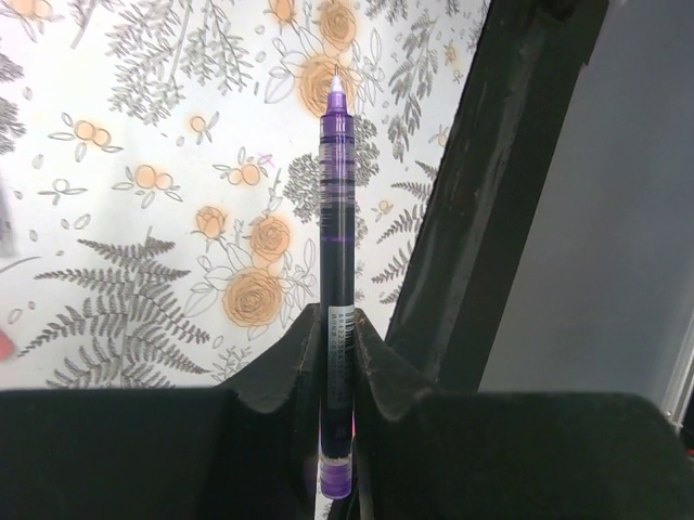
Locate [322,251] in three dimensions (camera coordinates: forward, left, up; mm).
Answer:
(117, 4, 3)

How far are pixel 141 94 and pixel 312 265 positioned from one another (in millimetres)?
146

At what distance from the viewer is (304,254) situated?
0.293 metres

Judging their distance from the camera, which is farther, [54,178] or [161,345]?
[161,345]

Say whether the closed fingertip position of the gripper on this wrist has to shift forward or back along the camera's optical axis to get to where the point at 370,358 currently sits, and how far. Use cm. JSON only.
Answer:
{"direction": "back", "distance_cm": 5.4}

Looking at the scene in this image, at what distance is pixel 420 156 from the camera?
32.4cm

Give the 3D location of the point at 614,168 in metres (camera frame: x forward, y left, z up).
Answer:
(0.443, -0.290, 0.101)

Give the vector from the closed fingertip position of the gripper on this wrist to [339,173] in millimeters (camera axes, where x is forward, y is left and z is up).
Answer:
(-37, -2, 42)

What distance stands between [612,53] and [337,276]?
44.8cm

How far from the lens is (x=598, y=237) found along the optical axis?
1.473 feet

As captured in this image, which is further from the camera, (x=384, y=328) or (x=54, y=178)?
(x=384, y=328)

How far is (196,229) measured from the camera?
257 millimetres

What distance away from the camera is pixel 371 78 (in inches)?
11.58

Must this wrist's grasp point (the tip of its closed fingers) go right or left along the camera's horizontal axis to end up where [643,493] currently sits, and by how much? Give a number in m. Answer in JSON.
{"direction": "right", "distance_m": 0.023}

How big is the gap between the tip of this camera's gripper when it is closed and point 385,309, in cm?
18.8

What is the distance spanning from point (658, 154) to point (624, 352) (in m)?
0.237

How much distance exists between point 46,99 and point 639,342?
2.102ft

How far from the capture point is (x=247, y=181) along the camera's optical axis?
0.874ft

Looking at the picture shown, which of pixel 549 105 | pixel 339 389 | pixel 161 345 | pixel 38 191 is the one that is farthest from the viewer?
pixel 549 105

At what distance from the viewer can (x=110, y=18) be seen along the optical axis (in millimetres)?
219

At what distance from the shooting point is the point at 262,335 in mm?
289

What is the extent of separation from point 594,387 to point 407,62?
432mm

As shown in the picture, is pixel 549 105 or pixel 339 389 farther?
pixel 549 105

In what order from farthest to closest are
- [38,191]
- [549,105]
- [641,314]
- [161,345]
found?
[641,314] → [549,105] → [161,345] → [38,191]

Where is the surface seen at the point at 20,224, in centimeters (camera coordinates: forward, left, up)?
(21.6, 16.4, 2.0)

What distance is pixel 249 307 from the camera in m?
0.281

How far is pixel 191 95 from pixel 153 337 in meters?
0.144
